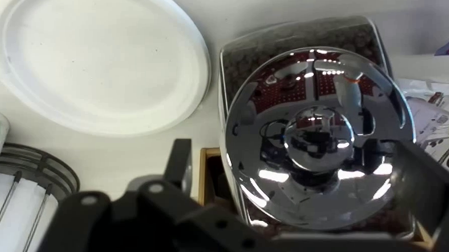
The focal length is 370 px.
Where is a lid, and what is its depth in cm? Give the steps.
Location: (320, 115)
Endpoints: (285, 222), (349, 51)
Size in pixels = sqrt((349 - 285)**2 + (222 - 51)**2) = 183 px
True size ~ 12.8 cm
Depth = focal length * true size / size in pixels = 370 * 12.8 / 183 = 25.9 cm
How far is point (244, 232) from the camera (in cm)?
8.9
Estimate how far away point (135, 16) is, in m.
0.361
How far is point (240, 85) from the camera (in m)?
0.287
